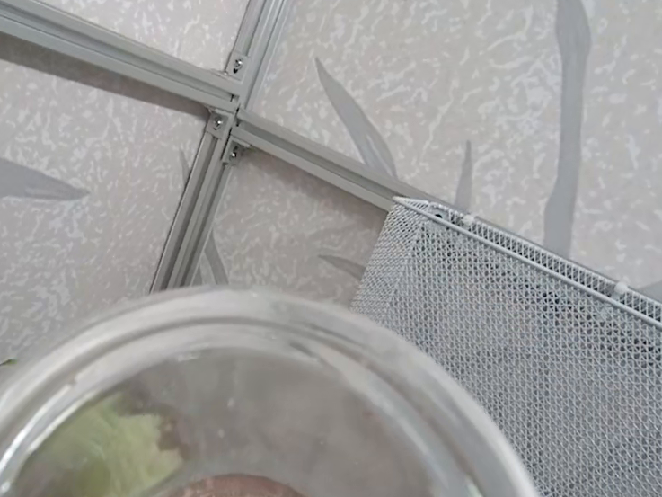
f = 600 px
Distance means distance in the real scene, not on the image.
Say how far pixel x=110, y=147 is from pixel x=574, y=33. 44.0 cm.
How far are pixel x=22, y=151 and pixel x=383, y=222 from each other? 35.5 cm.
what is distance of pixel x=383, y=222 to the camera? 63.6 cm.
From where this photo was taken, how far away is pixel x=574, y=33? 56.7 cm.
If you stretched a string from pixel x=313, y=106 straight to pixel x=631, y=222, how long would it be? 32.1 cm.
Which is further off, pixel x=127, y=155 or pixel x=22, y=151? Pixel x=127, y=155.
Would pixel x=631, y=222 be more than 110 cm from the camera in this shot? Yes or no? No.
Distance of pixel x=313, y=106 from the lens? 67.2 cm.
